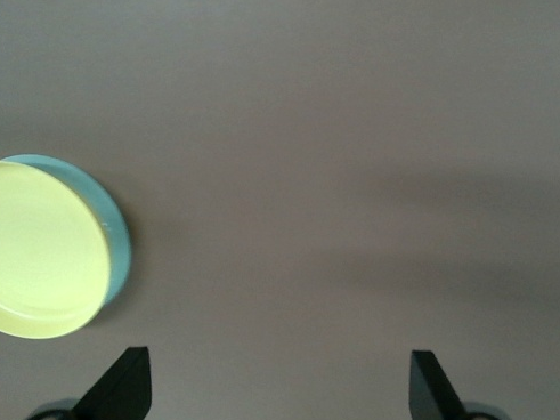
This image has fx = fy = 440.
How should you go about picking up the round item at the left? Move left until it's fully in view, then grip it gently by the rim.
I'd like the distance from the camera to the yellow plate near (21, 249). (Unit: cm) 45.0
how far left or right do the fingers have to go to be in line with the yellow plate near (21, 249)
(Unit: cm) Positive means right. -28.8
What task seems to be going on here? Possibly picking up or stacking dishware
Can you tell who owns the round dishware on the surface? No, I can't tell from the photo who owns it.
